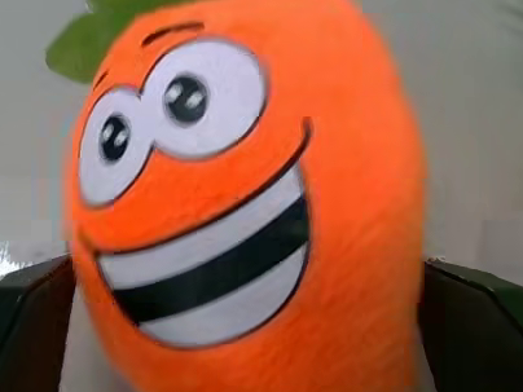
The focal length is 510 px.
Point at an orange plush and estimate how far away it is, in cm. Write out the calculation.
Pixel: (246, 166)
Edges: (69, 232), (421, 242)
Span in pixels = sqrt((421 - 69)^2 + (242 - 232)^2) = 352 px
Physical span: about 6.2 cm
Distance = focal length * physical span / span in pixels = 510 * 6.2 / 352 = 9.0 cm
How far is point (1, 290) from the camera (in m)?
0.078
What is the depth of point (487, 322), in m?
0.076
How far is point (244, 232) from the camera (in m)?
0.081
